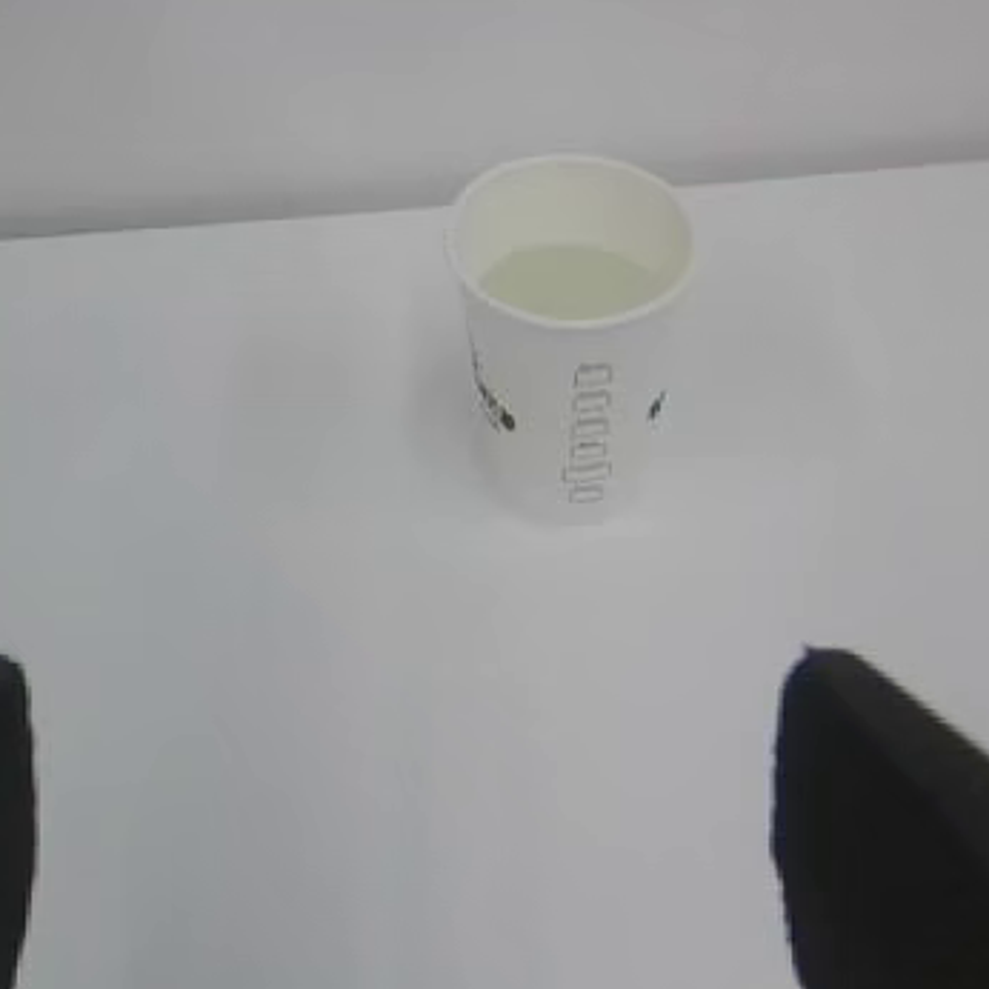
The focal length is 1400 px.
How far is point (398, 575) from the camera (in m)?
0.499
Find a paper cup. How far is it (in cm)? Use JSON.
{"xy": [567, 247], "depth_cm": 50.3}
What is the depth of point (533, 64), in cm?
63.0
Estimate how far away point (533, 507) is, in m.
0.508
